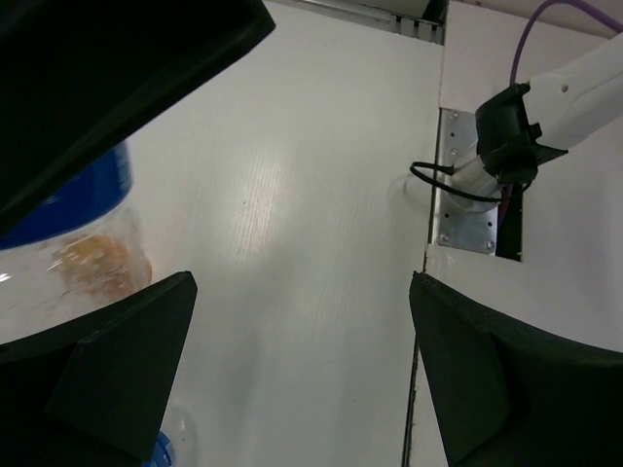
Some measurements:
i need the depth for the point at (144, 176)
A) 29 cm
B) 47 cm
C) 18 cm

B

how far between the point at (300, 366) and the point at (396, 412)
A) 8 cm
B) 12 cm

B

What is the true 3D distance from the point at (144, 176) to the point at (531, 317)?
A) 52 cm
B) 28 cm
C) 95 cm

A

Figure out whether the point at (176, 157) or the point at (537, 342) is nearer the camera.
A) the point at (176, 157)
B) the point at (537, 342)

B

Along the viewing direction, how far away is the point at (396, 412)?
A) 126 cm
B) 44 cm
C) 26 cm
D) 74 cm

B

Depth check: which is nearer the camera, the point at (300, 366) or the point at (454, 365)?
A) the point at (300, 366)
B) the point at (454, 365)

B

In this image, is the point at (531, 317) over 35 cm away from the camera?
A) Yes
B) No

A

